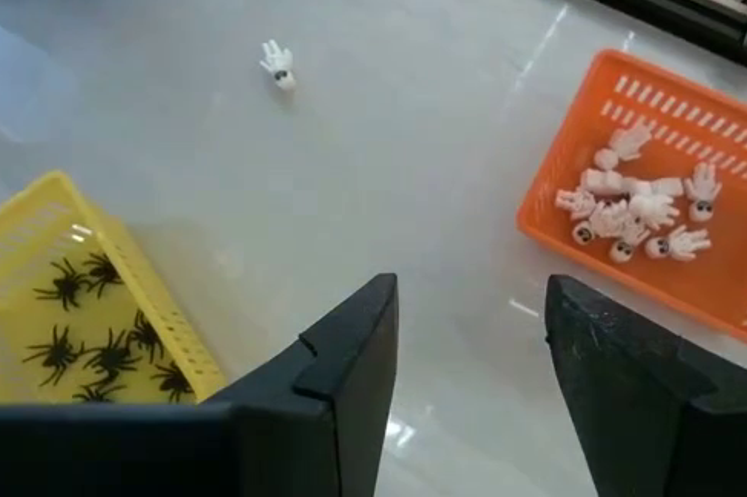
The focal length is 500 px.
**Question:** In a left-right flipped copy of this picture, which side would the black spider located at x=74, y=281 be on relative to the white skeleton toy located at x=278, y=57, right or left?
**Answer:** right

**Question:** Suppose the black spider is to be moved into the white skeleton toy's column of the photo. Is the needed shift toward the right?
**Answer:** yes

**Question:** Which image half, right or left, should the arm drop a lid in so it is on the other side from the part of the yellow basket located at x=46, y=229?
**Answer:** right

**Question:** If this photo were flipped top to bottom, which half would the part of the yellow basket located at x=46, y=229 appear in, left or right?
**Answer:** left

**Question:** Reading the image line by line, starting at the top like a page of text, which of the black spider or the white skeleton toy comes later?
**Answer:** the black spider

